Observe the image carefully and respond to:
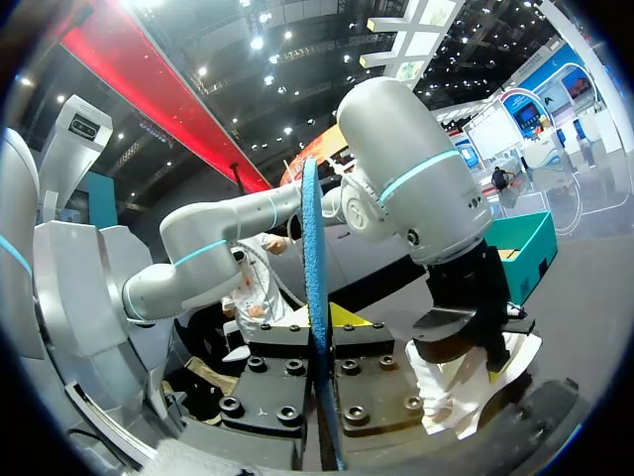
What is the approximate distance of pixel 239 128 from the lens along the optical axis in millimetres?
5467

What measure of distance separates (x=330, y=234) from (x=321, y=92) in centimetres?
494.2

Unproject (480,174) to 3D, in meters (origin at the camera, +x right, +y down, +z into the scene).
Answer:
(5.163, -1.758, 5.218)

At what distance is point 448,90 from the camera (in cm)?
577.4

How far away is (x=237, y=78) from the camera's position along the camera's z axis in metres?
4.00

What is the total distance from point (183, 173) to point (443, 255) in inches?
287.18

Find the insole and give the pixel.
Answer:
(313,258)

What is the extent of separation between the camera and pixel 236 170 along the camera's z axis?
246.99 inches

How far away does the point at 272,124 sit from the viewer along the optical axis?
5.87 metres

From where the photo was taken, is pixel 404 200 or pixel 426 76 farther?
pixel 426 76

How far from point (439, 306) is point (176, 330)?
12.296 feet

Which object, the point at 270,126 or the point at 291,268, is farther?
the point at 270,126

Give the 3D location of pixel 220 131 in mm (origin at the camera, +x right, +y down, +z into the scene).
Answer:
(-2792, -2674, 4887)

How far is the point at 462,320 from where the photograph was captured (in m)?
0.13

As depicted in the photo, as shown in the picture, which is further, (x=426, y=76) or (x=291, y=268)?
(x=426, y=76)

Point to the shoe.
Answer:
(454,385)

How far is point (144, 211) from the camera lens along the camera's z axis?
17.736ft

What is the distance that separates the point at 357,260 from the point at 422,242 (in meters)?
2.57

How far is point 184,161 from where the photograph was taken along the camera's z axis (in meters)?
5.15
